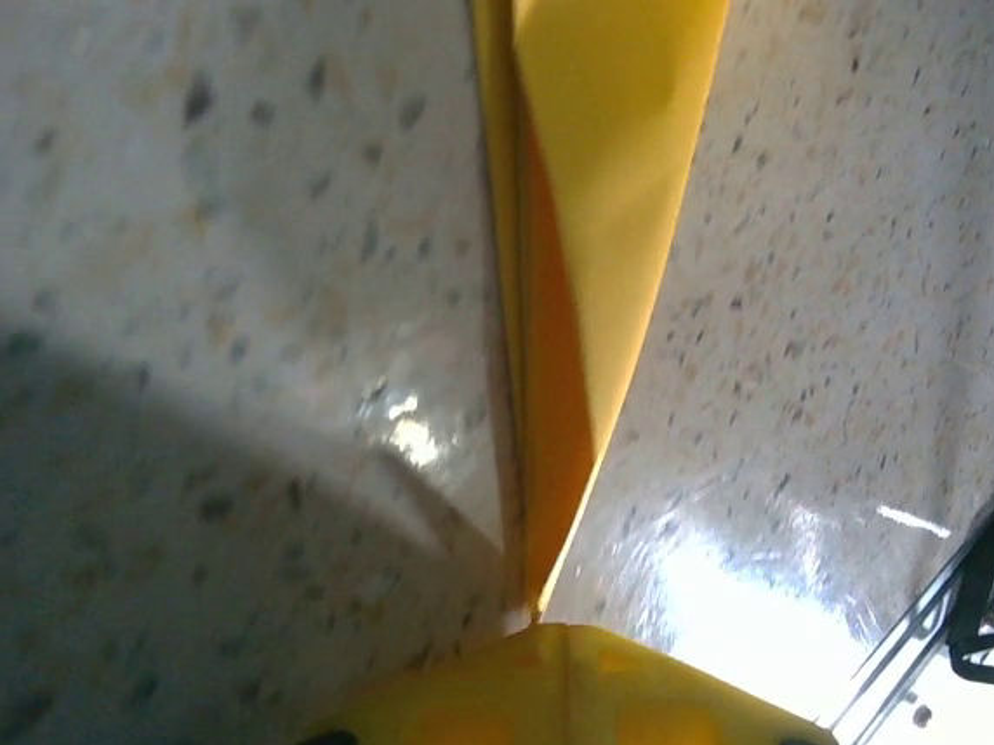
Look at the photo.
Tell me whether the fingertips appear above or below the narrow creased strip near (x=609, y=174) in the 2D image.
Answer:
The fingertips appear below the narrow creased strip near (x=609, y=174) in the 2D image.
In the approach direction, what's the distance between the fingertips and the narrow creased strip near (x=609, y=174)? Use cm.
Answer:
It's 0.6 cm.
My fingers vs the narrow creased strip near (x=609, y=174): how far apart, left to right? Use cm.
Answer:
0.4 cm right, roughly.
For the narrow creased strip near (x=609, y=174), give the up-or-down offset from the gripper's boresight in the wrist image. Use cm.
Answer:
Estimate: 6.3 cm up.
